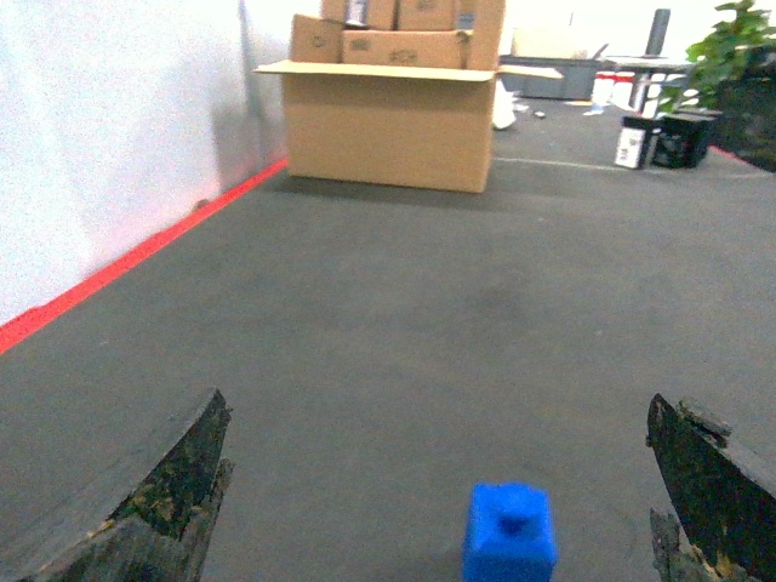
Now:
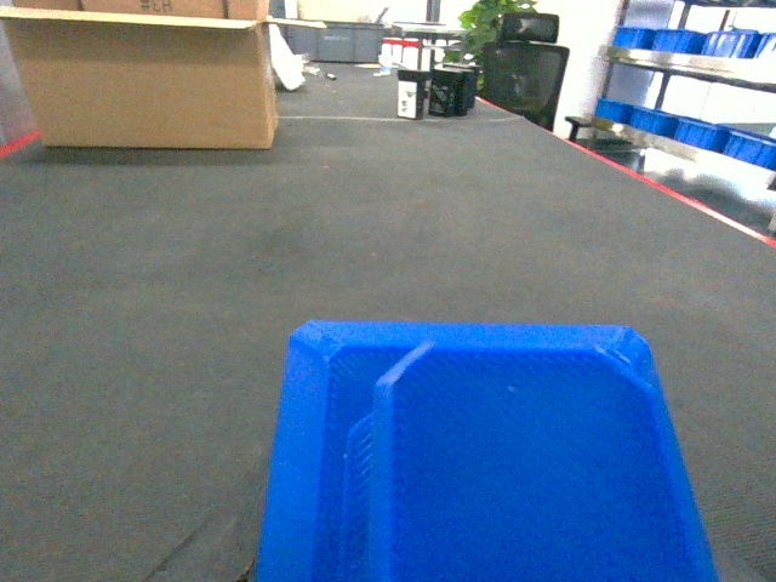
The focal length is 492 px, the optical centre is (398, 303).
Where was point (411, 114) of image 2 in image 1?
[631, 163]
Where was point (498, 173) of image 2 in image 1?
[743, 246]
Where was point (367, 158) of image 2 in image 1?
[584, 212]
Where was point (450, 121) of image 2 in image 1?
[678, 174]
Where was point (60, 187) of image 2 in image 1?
[300, 216]
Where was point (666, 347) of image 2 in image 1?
out of view
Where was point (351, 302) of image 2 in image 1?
[575, 389]
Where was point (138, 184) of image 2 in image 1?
[364, 221]
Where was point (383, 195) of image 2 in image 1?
[605, 259]
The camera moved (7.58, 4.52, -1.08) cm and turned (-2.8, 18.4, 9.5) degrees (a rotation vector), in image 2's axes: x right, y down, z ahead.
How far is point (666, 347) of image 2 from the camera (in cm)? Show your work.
Match in image 1: out of view, so can't triangulate
Depth ≈ 49.7 cm
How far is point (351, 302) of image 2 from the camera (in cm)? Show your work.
Match in image 1: (575, 389)
Lens distortion: small
With the camera's turn undone = (575, 389) rotated by (2.8, -18.4, -9.5) degrees = (419, 344)
Shift in x = 419 - 351 = 68 px
Pixels from centre = 419 - 398 = 21 px
Depth = (focal length * move right - pixels from centre * move ahead) / shift = (492 * 7.58 - 21 * (-1.08)) / 68 = (3729.36 - (-22.68)) / 68 = 3752.04 / 68 = 55.2 cm
